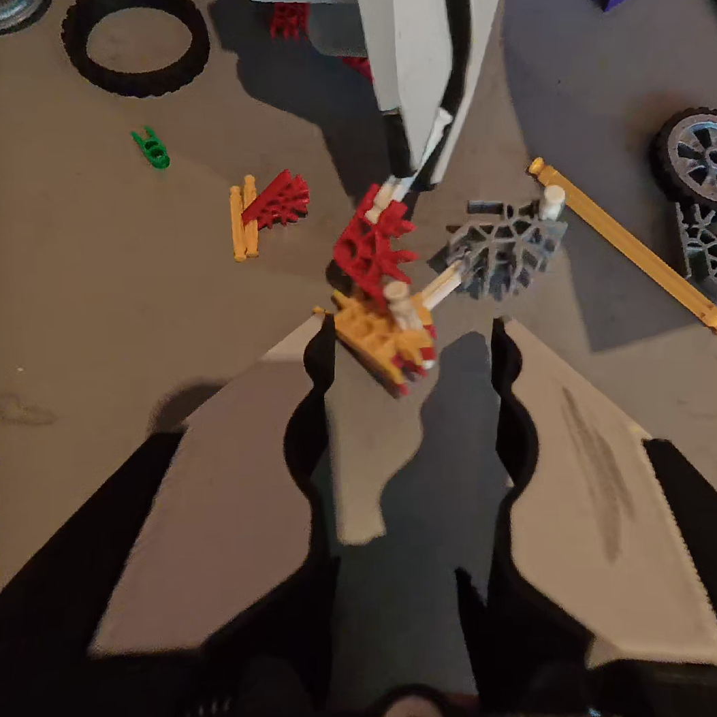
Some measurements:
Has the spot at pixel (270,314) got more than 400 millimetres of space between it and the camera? no
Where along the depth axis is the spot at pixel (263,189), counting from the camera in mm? 186
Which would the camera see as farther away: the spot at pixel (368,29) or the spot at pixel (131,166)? spot at pixel (131,166)
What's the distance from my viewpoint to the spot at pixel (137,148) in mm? 190
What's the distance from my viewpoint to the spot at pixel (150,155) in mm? 185
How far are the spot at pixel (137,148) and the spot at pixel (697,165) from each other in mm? 194
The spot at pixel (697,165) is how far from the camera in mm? 190
